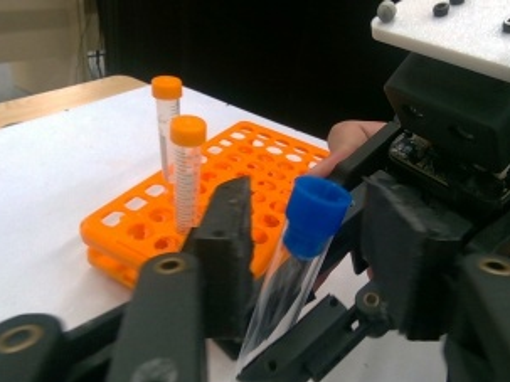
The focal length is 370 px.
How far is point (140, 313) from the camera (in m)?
0.060
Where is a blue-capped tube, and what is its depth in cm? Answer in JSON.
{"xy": [318, 202], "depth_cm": 9.3}
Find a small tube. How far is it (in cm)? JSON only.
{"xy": [165, 83], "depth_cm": 25.6}
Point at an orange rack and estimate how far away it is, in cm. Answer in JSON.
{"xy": [128, 233], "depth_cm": 24.8}
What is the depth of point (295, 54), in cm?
108.2
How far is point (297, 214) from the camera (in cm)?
9.7
